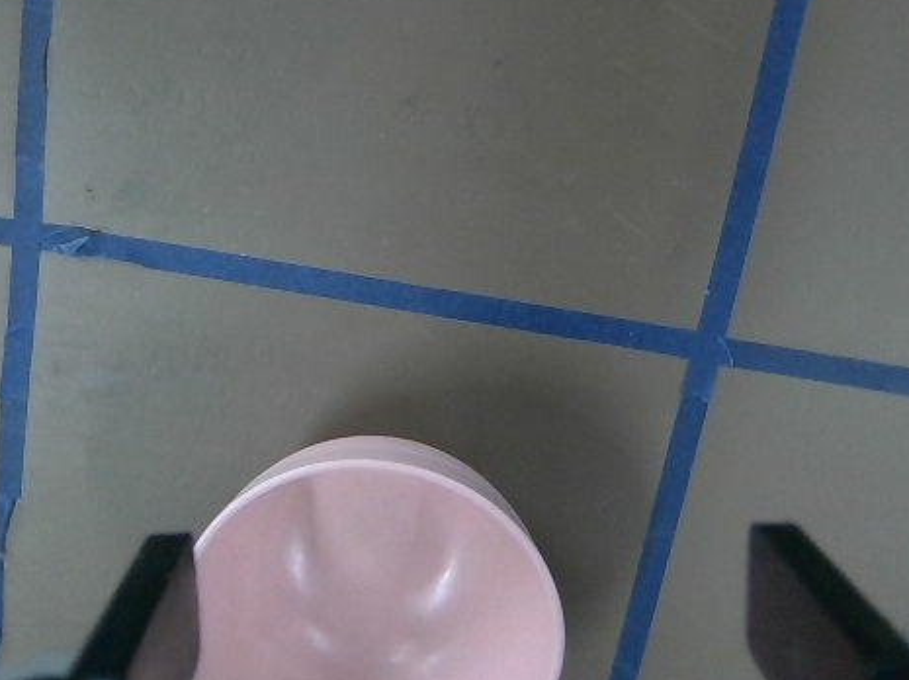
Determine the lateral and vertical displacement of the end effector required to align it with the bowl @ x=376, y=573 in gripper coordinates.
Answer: Left 2.2 centimetres / down 8.6 centimetres
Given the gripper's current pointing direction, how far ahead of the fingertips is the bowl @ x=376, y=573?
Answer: 15.9 centimetres
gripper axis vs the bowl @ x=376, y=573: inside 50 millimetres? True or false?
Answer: False
